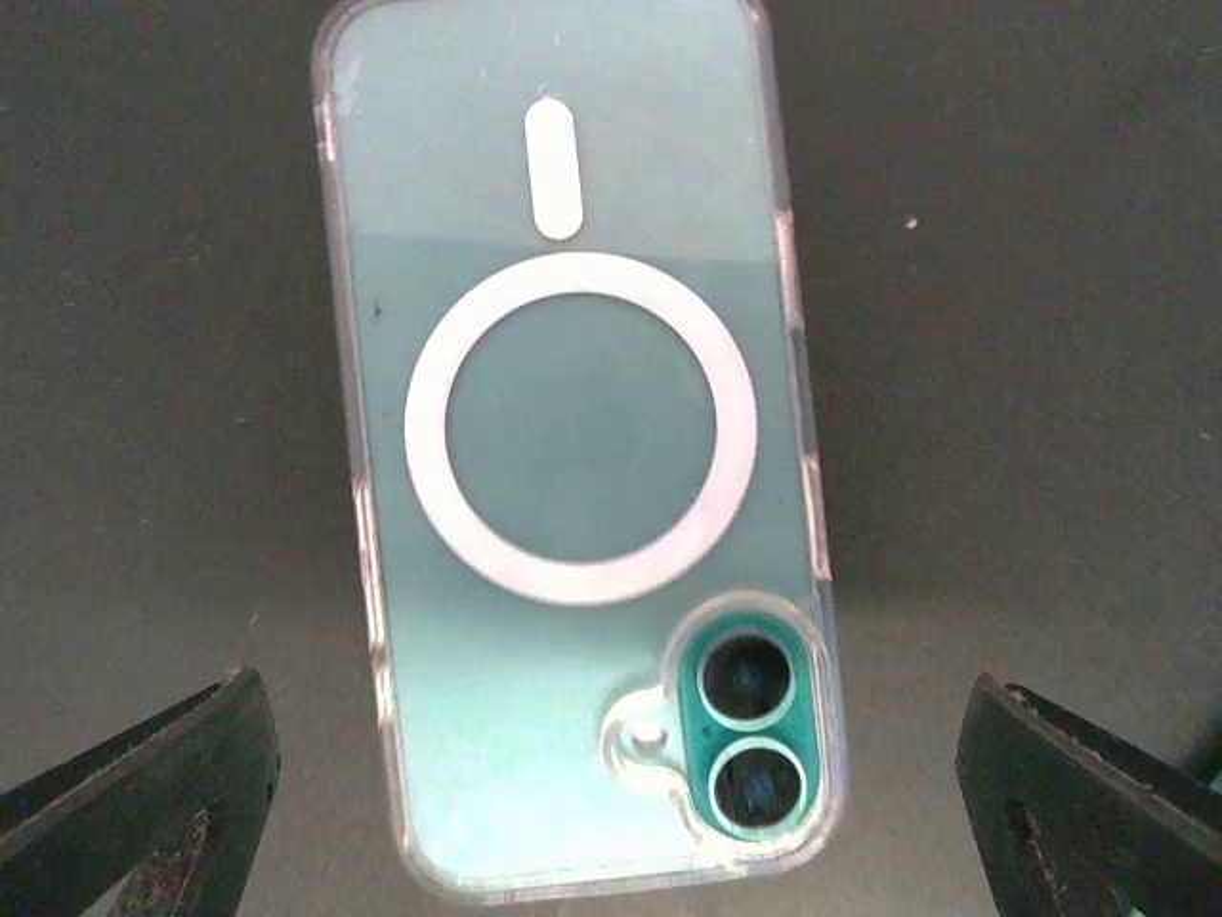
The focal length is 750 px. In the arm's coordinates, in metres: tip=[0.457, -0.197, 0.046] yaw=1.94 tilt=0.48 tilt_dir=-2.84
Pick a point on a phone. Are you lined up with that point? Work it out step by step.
Phone: pixel (587, 497)
Going straight down, the gripper lands at: (613, 675)
Error right in the image ≈ -0.004 m
Error up in the image ≈ 0.028 m
Image right, in the arm's axes = (cos(yaw), sin(yaw)) = (cos(1.94), sin(1.94)) = (-0.361, 0.933)
Image up, in the arm's axes = (-sin(yaw), cos(yaw)) = (-0.933, -0.361)
Move = error right · image right + error up · image up = -0.004 · (-0.361, 0.933) + 0.028 · (-0.933, -0.361) = (-0.025, -0.014) m
Goal = tip + move = (0.457, -0.197) + (-0.025, -0.014) = (0.432, -0.211) m
Length of the move = √((-0.025)² + (-0.014)²) = 0.029 m
Lined up (within 0.02 m)? 0.029 ≥ 0.02, so no
